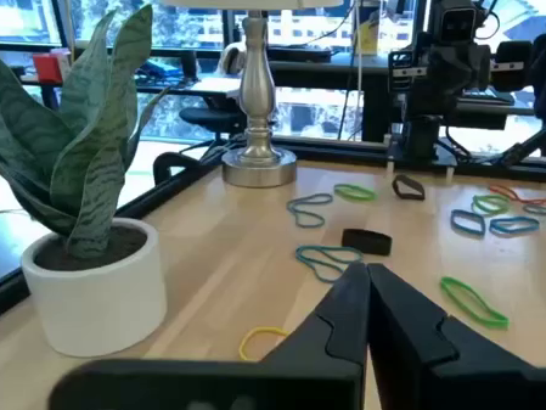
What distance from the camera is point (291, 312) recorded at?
352 millimetres

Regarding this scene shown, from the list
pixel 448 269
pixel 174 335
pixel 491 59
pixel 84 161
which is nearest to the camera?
pixel 84 161

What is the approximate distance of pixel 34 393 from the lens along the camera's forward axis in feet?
0.933

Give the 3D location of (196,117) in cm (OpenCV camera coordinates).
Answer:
(-50.8, -59.0, 275.0)

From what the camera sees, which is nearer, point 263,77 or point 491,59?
point 491,59

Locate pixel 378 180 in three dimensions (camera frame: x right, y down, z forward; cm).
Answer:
(18.1, -4.1, 65.8)

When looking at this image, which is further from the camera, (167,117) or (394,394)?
(167,117)

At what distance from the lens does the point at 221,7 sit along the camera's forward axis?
19.17 inches

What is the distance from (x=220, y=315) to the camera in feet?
1.150

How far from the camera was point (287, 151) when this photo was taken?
2.354ft

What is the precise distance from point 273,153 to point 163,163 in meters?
0.182

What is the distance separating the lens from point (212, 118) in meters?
2.716

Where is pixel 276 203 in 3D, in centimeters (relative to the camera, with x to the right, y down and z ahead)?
(0.7, -0.1, 57.6)

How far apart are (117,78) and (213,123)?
2533mm

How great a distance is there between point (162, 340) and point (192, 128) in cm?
292.8

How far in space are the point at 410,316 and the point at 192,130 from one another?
318.2 centimetres

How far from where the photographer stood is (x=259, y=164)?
637 millimetres

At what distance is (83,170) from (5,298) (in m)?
0.179

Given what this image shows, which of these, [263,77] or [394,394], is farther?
[263,77]

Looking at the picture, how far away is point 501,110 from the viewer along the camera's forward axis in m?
0.950

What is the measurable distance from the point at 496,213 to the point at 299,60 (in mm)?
791

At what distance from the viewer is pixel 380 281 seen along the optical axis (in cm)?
9.0

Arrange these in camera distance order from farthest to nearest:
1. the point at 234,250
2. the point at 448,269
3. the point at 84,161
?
the point at 234,250, the point at 448,269, the point at 84,161
